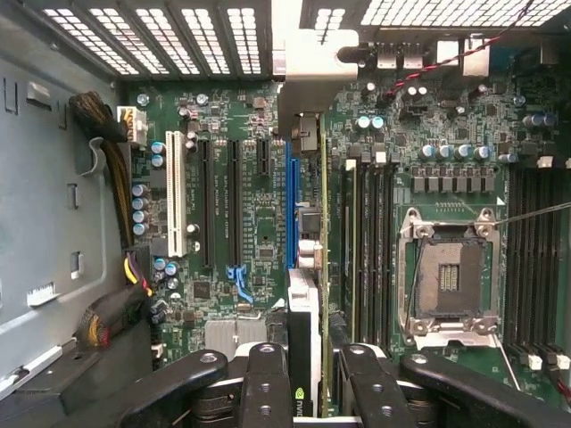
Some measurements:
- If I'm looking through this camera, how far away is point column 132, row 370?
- I'd estimate 206 millimetres.
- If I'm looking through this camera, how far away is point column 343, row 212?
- I'd estimate 250 millimetres.
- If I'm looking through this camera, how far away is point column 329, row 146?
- I'd estimate 251 millimetres.
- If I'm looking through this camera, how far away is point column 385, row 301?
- I'd estimate 256 millimetres.
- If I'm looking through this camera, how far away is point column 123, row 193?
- I'd estimate 238 millimetres.
